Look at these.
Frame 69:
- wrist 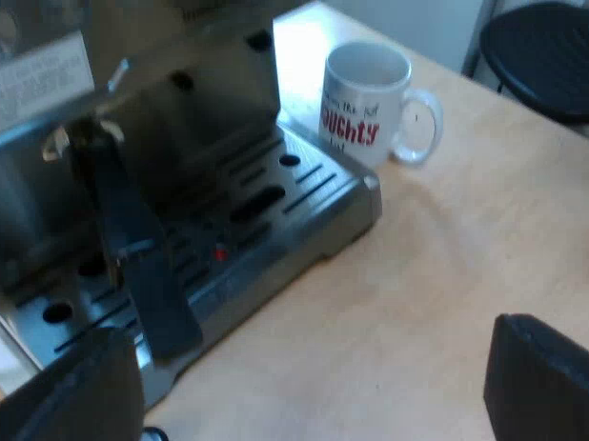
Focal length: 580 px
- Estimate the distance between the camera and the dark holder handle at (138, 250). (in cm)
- The camera is 24.0 cm from the dark holder handle at (138, 250).
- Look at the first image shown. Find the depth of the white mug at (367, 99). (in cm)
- It's about 51.7 cm away.
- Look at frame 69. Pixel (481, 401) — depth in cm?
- About 41.4 cm from the camera.
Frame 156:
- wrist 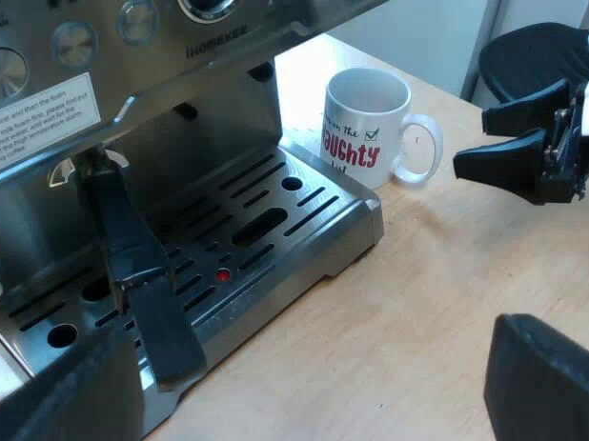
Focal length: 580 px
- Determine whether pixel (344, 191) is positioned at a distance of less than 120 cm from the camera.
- yep
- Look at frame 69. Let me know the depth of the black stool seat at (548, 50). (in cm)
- Roughly 112.2 cm.
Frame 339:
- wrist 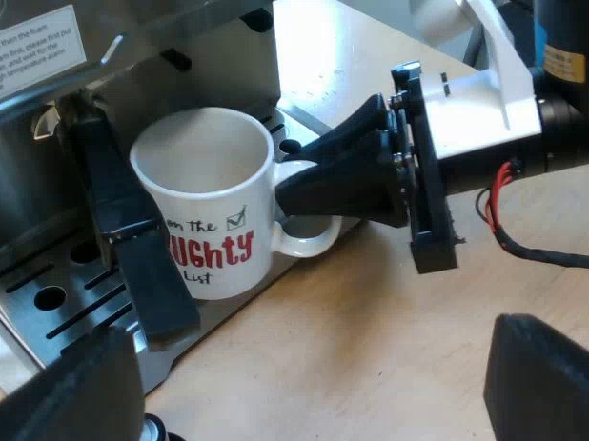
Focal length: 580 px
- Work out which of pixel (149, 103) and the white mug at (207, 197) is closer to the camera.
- It's the white mug at (207, 197).
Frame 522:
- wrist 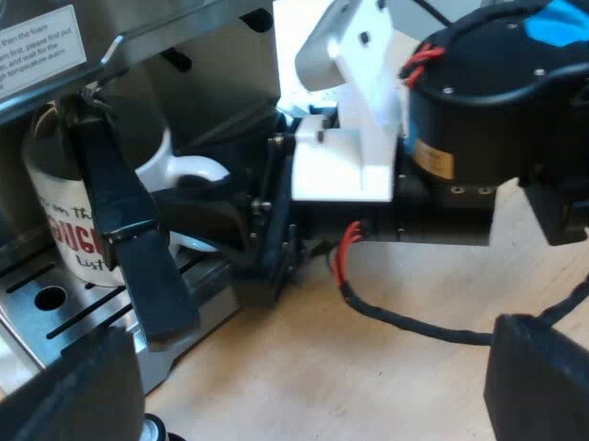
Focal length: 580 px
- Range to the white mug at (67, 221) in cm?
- The white mug at (67, 221) sits about 33.3 cm away.
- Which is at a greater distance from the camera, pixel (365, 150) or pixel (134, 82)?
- Pixel (134, 82), by depth.
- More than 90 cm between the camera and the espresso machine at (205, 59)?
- nope
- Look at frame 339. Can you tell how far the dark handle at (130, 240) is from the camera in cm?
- The camera is 22.7 cm from the dark handle at (130, 240).
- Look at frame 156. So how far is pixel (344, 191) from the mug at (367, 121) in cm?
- Straight line: 7.3 cm.
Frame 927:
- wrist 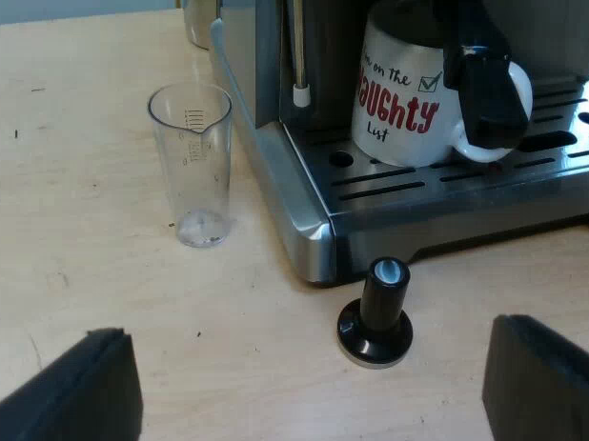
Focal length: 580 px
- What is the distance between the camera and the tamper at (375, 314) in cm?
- Maybe 35.0 cm.
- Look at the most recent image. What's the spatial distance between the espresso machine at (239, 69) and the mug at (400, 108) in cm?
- ~15.3 cm
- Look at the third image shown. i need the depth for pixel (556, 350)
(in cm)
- Roughly 9.7 cm.
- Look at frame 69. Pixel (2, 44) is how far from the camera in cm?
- Approximately 20.8 cm.
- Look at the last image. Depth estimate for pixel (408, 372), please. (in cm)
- Somewhere near 36.6 cm.
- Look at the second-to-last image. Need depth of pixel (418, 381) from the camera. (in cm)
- The depth is 40.5 cm.
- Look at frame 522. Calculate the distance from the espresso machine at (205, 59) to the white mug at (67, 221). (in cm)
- Roughly 17.2 cm in a straight line.
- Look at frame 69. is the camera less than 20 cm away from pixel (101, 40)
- nope
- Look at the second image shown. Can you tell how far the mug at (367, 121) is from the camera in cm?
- Approximately 52.2 cm.
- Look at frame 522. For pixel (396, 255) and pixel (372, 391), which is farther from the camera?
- The more distant is pixel (396, 255).
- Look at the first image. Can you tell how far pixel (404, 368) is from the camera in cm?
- Depth: 43.0 cm.
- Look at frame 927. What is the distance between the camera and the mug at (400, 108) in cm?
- Its depth is about 38.8 cm.
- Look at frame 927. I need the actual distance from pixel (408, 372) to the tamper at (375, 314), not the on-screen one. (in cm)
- Estimated: 4.8 cm.
